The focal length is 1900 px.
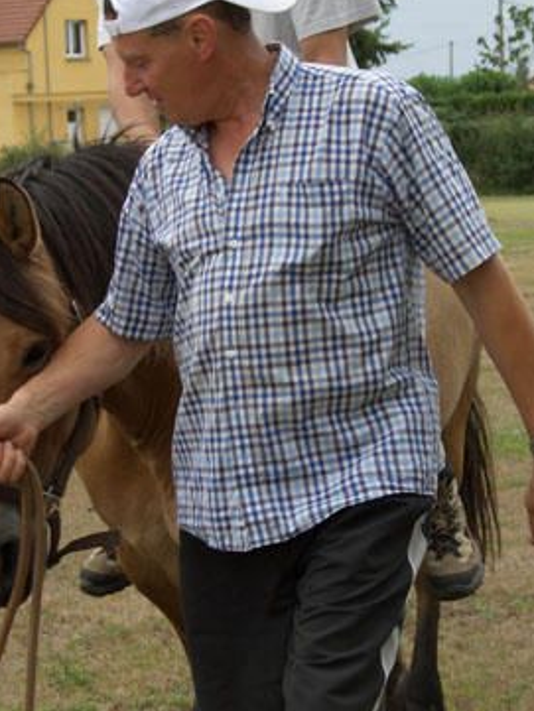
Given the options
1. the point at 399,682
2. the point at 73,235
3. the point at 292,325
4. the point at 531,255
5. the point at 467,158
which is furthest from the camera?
the point at 467,158

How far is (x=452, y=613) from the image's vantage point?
7.17 m

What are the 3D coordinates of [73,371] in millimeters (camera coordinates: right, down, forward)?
(-385, 31, 3785)

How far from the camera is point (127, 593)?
7608 mm

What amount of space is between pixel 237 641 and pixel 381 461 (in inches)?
19.6

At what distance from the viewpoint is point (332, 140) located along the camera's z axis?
11.4 feet

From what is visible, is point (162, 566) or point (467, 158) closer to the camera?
point (162, 566)

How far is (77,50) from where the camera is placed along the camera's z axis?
219 ft

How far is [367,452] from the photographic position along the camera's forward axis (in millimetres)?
3474

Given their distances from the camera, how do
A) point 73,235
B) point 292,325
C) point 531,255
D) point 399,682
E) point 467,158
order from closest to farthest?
point 292,325 → point 73,235 → point 399,682 → point 531,255 → point 467,158

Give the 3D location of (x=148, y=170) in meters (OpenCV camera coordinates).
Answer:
(-0.23, -0.36, 3.73)

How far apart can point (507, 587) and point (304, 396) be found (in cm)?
420

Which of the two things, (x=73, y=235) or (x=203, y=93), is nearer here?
(x=203, y=93)

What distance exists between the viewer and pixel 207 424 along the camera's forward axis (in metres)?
3.57

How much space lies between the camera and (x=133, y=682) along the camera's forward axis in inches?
250

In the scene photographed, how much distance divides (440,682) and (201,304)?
2.72 metres

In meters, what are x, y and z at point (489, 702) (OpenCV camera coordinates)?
(0.71, 1.11, 6.10)

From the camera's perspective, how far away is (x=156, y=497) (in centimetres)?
453

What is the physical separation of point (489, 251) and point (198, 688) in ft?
3.48

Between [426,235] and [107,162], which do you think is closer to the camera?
[426,235]

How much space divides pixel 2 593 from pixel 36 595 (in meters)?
0.11

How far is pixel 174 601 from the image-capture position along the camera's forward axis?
185 inches

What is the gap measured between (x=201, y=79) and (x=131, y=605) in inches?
165
